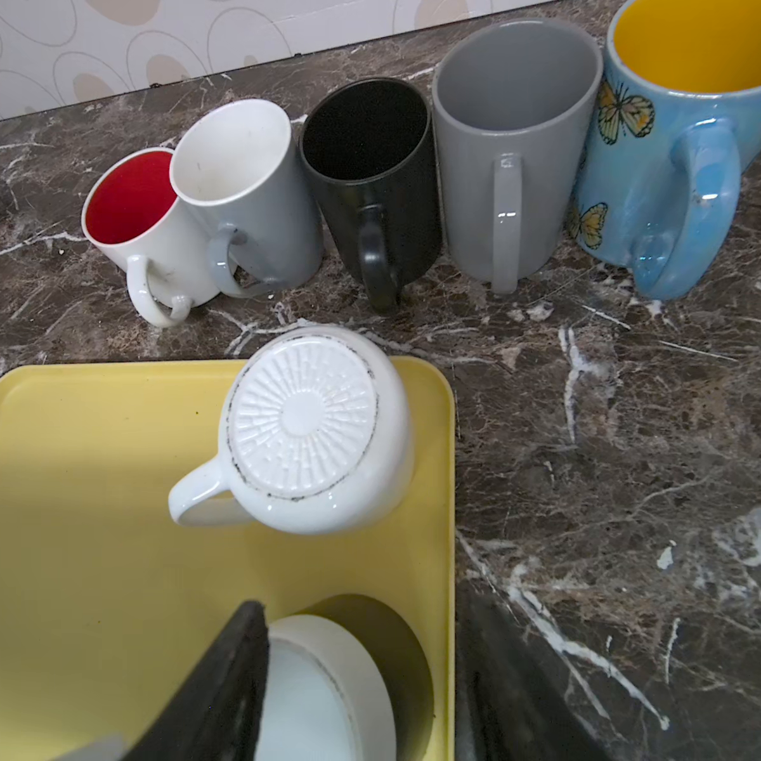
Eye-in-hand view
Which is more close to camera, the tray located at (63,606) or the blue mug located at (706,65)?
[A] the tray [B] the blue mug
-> [B] the blue mug
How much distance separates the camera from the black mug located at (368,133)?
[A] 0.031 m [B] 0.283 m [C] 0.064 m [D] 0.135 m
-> [B] 0.283 m
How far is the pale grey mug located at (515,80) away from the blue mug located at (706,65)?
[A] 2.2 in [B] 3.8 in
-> [B] 3.8 in
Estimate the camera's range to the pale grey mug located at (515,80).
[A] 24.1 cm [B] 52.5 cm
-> [A] 24.1 cm
